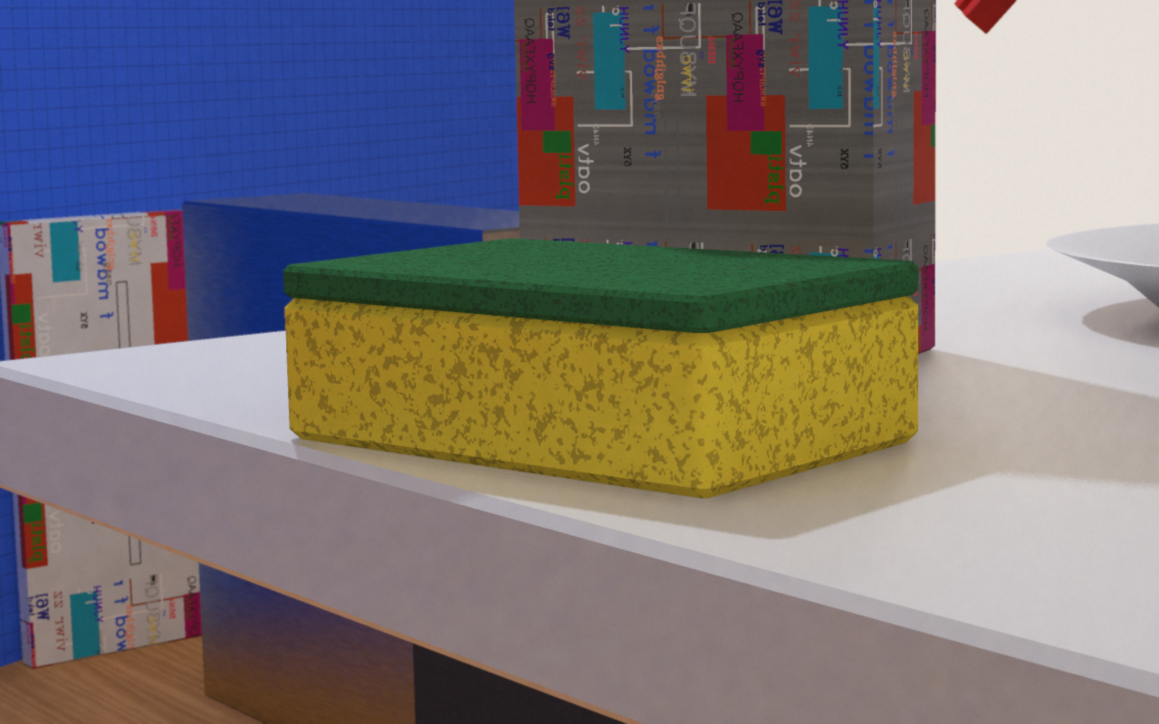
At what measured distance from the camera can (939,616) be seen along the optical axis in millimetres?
280

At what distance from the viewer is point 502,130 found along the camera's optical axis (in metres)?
4.766

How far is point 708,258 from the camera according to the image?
1.341 ft

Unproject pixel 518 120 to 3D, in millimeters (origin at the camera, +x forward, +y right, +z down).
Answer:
(521, -14, -57)

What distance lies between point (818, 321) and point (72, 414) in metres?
0.191

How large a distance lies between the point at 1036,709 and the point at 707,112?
0.252m

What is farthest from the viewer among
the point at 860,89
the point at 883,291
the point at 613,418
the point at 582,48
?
the point at 582,48

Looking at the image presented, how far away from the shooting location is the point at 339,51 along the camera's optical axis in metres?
4.252

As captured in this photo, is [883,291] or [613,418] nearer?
[613,418]

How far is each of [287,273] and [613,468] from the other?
0.083 metres

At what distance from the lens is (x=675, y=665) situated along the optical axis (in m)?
0.322

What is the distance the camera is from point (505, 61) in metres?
4.759

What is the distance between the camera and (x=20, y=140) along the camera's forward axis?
3.546 meters

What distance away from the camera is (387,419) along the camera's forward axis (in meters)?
0.397

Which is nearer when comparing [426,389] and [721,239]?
[426,389]

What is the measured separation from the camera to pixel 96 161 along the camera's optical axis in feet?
12.133

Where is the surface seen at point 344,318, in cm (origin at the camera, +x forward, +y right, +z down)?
(40.1, -4.3, -0.8)

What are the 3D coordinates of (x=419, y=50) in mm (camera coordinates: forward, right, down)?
(4482, -326, -635)

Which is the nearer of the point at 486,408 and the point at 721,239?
the point at 486,408

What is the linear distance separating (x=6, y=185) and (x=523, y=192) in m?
3.146

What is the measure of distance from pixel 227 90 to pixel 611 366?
145.85 inches

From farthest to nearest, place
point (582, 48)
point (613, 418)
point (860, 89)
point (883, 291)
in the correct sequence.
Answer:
point (582, 48), point (860, 89), point (883, 291), point (613, 418)

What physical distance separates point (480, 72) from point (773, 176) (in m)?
4.234
